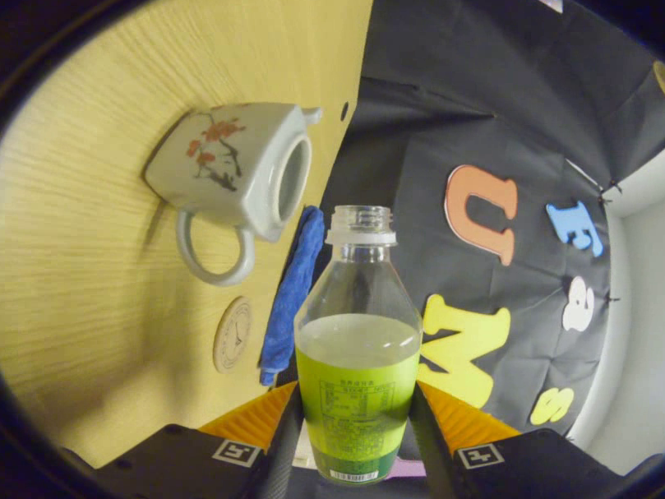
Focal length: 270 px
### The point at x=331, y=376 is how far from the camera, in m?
approximately 0.100 m

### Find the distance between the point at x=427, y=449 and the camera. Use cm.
approximately 7.4 cm

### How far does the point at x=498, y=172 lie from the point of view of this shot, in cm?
approximately 72.8 cm

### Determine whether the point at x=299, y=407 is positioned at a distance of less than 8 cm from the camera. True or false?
false

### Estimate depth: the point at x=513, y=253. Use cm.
approximately 66.9 cm

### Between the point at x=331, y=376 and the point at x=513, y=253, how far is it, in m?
approximately 0.792 m

